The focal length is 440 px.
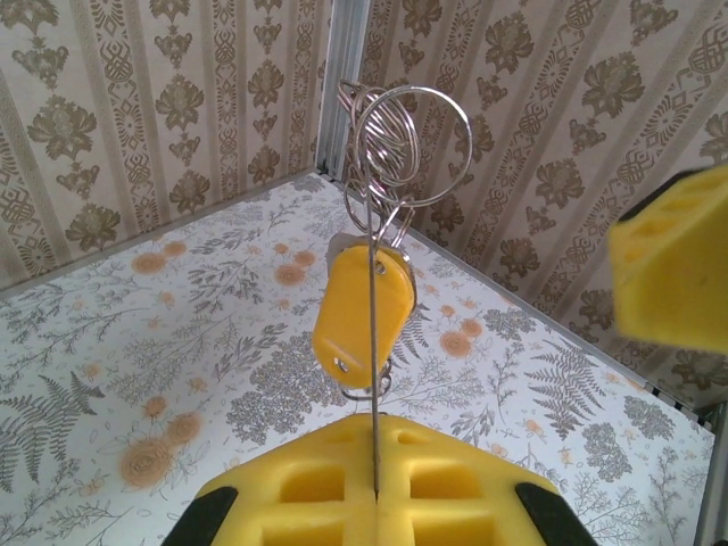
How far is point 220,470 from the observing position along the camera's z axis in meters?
0.407

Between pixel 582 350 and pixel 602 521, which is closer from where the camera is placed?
pixel 602 521

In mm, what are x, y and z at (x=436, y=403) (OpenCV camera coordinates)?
(77, 147, 502)

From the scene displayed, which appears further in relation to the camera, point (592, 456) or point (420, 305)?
point (420, 305)

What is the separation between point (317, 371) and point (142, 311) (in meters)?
0.220

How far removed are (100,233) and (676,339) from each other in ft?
2.127

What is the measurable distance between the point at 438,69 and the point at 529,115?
0.501ft

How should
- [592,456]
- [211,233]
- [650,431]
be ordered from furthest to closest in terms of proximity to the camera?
1. [211,233]
2. [650,431]
3. [592,456]

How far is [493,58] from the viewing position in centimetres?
58.8

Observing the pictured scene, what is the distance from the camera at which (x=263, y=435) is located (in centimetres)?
43.8

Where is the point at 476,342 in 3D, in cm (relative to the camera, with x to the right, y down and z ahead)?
(14.1, 9.0, 57.7)

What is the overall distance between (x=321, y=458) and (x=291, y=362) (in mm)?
448

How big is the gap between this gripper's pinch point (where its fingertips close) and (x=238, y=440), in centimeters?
38.2

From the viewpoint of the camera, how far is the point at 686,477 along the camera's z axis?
490 mm

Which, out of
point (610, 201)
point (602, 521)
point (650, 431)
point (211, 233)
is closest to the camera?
point (602, 521)

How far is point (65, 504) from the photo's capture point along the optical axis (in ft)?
1.200

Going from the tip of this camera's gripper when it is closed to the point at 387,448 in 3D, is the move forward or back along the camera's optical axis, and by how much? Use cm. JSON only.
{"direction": "back", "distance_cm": 1.9}

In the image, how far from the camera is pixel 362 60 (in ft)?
2.379

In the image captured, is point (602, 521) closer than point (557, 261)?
Yes

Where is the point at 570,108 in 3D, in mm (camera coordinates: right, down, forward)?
(255, -208, 554)

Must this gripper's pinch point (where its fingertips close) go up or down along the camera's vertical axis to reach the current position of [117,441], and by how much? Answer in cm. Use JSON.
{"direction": "down", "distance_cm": 12.2}

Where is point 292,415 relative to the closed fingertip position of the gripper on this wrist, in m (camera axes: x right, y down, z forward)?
(-0.080, 0.113, 0.365)

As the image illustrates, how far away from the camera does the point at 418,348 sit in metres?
0.554

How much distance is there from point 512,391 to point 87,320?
1.643ft

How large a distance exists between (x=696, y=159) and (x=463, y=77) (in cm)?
30.8

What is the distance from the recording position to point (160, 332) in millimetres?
503

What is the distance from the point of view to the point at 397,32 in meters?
0.661
